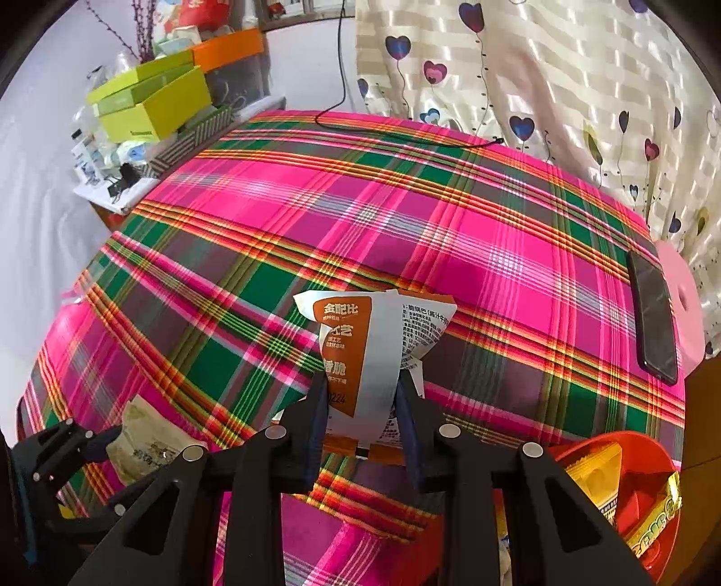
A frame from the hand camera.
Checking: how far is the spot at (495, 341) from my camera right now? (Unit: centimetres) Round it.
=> 18 cm
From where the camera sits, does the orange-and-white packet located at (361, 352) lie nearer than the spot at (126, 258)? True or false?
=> true
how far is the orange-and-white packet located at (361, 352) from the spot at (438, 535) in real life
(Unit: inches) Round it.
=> 5 in
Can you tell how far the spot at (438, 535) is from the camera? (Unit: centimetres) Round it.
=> 11 cm
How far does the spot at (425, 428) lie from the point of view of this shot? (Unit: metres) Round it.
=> 0.08 m
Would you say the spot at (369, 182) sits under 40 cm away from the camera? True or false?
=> true
